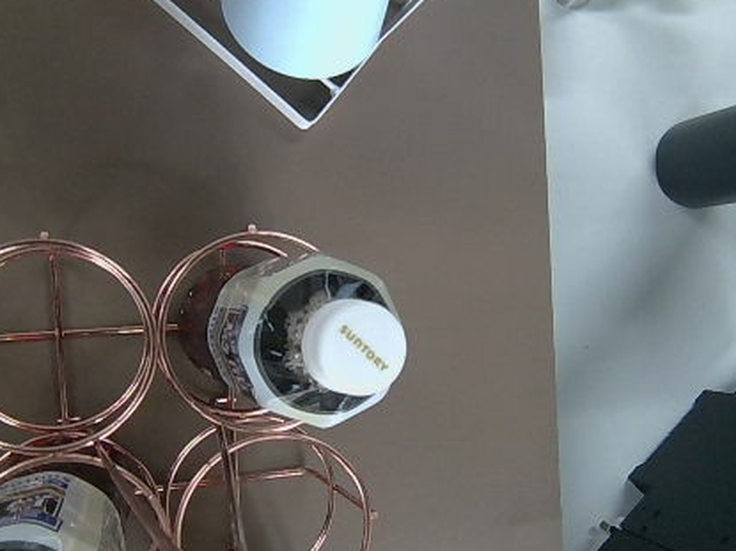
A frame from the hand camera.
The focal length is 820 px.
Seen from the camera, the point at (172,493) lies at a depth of 0.441 metres.
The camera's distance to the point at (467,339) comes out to 0.500 metres.
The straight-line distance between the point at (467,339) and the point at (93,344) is 0.217 metres.
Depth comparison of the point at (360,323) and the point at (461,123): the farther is the point at (461,123).
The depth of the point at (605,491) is 0.641 metres.
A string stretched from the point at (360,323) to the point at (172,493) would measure 0.239 metres.
